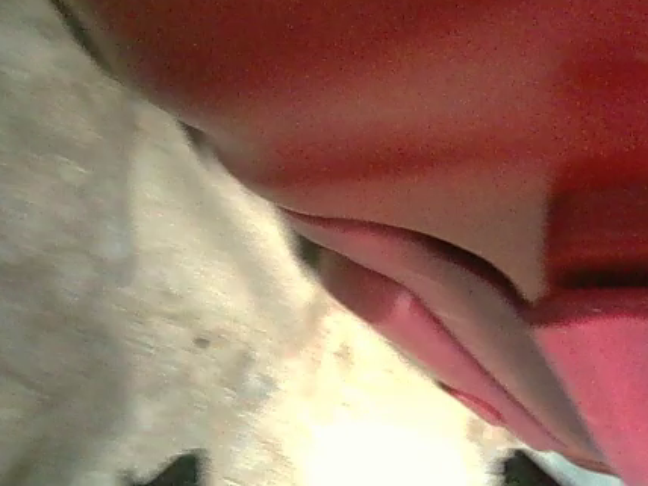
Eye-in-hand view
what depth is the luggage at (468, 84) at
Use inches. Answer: approximately 2.7in
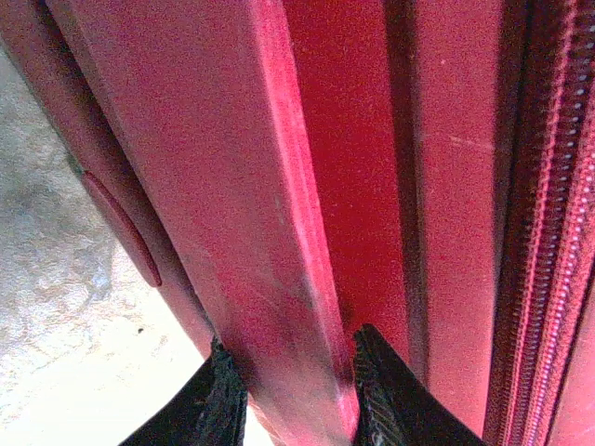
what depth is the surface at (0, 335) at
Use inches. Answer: approximately 3.8in
